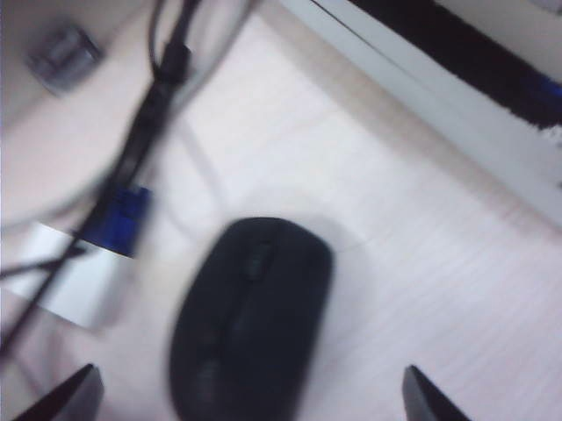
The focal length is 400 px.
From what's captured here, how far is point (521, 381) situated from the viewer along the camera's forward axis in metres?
0.152

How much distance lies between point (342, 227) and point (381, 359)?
0.060 metres

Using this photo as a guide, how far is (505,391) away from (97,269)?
189mm

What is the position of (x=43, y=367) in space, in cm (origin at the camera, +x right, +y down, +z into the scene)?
(-12.8, 8.2, 20.9)

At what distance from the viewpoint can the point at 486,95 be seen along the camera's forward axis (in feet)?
0.455

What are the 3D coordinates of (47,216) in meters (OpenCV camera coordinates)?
(-0.140, 0.003, 0.233)

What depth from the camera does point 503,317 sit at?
0.524 feet

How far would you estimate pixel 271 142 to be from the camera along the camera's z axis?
0.214 metres

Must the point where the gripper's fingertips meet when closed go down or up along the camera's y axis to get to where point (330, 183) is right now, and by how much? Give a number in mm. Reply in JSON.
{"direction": "up", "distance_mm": 52}

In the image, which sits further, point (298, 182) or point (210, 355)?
point (298, 182)

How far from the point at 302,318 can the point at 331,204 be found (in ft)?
0.197

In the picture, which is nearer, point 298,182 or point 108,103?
point 298,182

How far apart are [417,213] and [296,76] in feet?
0.335

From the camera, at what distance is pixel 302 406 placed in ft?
0.557

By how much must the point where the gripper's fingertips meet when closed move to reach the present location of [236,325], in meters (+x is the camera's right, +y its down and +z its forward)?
(-0.011, 0.007, 0.060)

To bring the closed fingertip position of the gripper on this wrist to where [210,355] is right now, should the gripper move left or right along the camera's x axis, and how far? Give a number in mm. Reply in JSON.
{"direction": "left", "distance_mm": 21}

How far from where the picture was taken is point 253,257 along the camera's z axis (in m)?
0.168

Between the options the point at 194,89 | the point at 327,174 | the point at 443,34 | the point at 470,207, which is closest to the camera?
the point at 443,34

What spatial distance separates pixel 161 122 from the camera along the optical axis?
0.231 meters

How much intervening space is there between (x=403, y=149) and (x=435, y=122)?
0.062 feet

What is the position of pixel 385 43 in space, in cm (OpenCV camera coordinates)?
(4.1, -7.1, 16.8)

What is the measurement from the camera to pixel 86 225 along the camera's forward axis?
0.168 metres

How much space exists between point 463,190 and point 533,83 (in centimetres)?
5.6

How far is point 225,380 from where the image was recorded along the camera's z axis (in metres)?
0.150

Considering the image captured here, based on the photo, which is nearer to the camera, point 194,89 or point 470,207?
point 470,207

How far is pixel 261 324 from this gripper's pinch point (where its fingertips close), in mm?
60

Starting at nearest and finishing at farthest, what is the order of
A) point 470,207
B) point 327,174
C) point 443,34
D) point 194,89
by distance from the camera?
point 443,34
point 470,207
point 327,174
point 194,89
